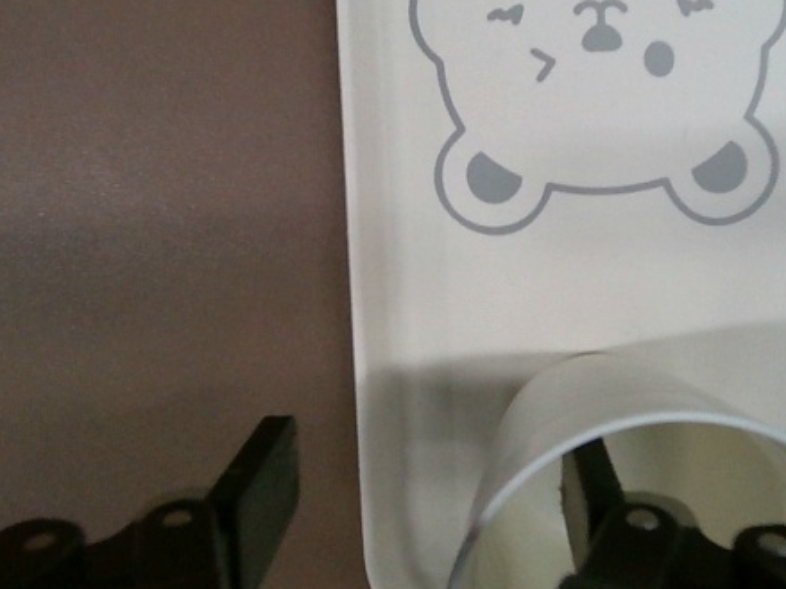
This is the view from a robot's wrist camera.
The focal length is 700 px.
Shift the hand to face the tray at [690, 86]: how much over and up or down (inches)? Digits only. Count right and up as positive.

+2.8, +3.7

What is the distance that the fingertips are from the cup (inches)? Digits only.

2.8

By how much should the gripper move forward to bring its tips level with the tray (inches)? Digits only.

1.3

